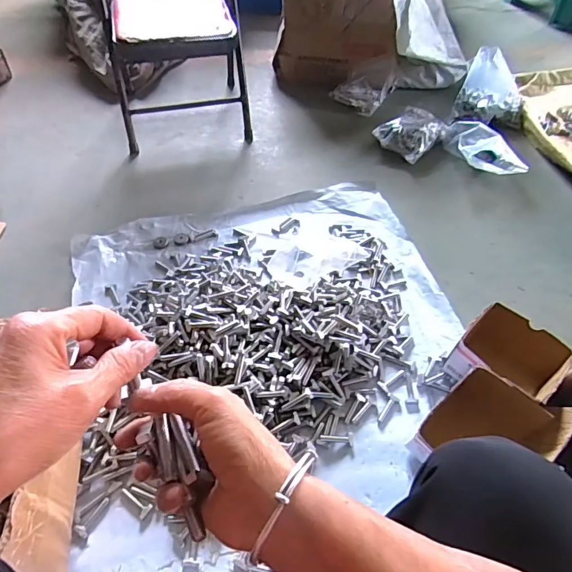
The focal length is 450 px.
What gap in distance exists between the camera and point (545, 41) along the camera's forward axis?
160.9cm

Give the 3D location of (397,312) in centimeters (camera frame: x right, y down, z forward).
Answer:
(21.2, 5.1, 84.6)

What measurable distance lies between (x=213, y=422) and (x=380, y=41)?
1299 millimetres

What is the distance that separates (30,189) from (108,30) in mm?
424

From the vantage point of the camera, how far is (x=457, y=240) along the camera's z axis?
97.0 cm

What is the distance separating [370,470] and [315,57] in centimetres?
116.3

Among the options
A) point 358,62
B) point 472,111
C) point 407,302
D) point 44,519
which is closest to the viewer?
point 44,519

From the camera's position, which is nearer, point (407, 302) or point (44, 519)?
point (44, 519)

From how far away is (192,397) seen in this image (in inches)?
10.28

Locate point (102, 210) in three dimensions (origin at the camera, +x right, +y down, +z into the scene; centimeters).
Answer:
(-42.2, -17.4, 102.6)

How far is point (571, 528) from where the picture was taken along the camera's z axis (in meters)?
0.254

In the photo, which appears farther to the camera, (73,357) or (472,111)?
(472,111)

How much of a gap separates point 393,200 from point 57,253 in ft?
2.488

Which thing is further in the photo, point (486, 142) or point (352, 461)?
point (486, 142)

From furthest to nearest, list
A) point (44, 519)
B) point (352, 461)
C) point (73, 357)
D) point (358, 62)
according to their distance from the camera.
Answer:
point (358, 62) > point (352, 461) > point (44, 519) > point (73, 357)

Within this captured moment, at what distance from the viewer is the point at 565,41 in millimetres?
1605

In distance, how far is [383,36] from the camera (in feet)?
4.080

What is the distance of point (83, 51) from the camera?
1.378 m

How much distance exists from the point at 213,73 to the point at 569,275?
116.4 cm

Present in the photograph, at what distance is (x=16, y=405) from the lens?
0.203 m

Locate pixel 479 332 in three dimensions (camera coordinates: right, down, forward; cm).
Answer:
(34.3, 8.2, 78.7)

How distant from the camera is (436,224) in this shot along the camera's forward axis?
1.005 metres

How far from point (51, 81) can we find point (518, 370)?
152.2cm
